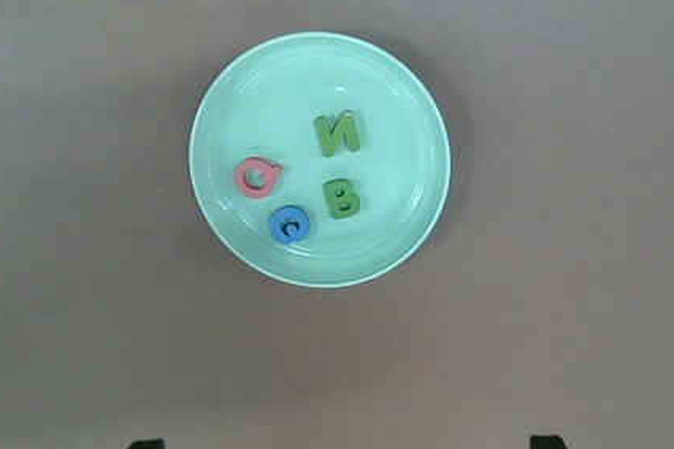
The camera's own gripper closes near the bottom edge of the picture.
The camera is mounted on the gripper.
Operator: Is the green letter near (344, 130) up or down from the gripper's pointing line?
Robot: Up
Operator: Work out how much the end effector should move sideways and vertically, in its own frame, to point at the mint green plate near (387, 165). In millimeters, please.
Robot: Right by 13 mm, then up by 68 mm
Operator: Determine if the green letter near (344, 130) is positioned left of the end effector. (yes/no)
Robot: Yes
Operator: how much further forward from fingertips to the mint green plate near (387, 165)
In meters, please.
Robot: Around 0.330 m
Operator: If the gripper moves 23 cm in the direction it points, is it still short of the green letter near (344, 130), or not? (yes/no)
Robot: Yes
